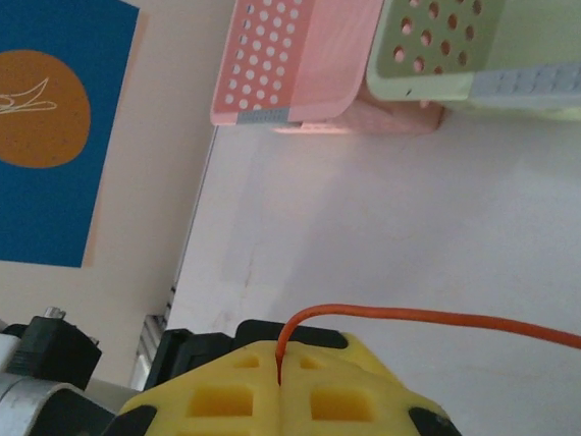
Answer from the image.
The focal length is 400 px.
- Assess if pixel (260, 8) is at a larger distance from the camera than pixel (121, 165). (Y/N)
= N.
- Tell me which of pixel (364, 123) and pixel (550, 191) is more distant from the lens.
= pixel (364, 123)
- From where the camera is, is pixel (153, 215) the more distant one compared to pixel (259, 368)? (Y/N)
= Y.
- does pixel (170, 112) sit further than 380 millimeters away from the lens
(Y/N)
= Y.
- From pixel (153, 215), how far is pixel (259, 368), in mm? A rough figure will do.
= 637
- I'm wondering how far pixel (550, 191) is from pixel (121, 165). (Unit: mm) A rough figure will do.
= 581
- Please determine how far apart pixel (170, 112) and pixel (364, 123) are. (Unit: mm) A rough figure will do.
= 452
